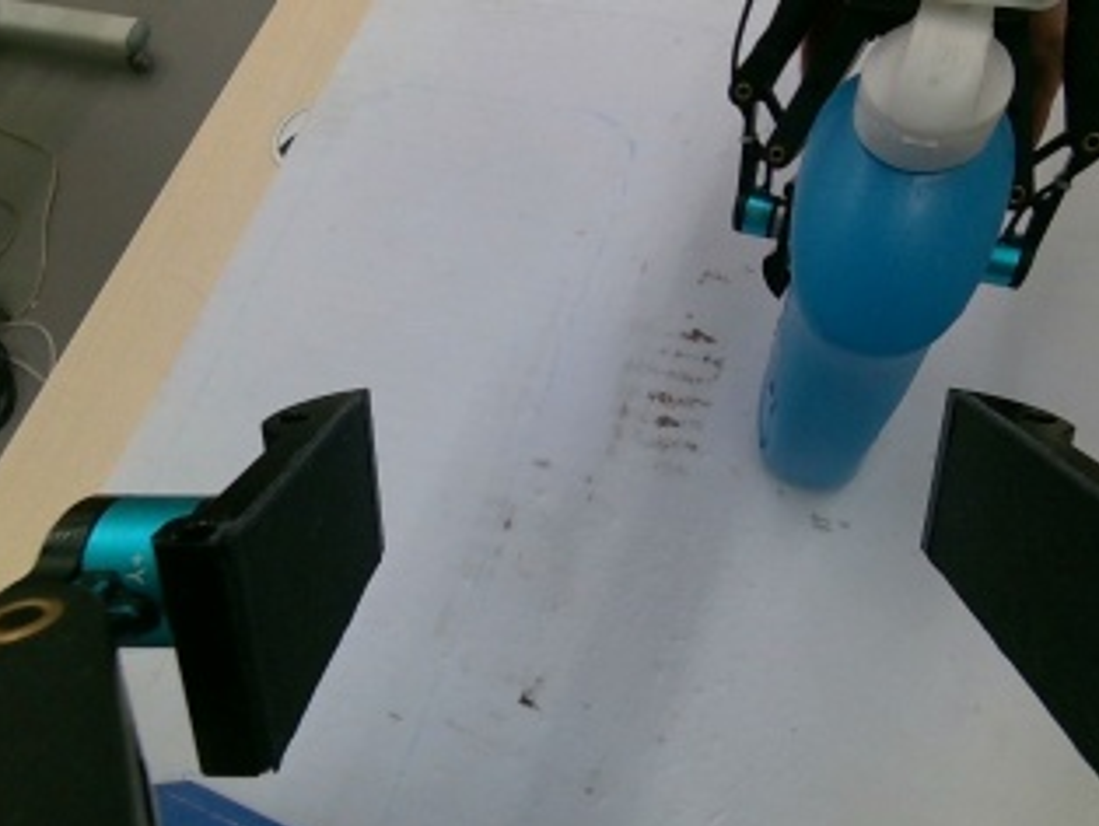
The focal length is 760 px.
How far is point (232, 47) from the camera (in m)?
1.464
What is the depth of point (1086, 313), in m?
0.343
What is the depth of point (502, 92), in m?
0.438
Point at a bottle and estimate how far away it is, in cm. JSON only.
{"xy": [911, 152], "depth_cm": 17.1}
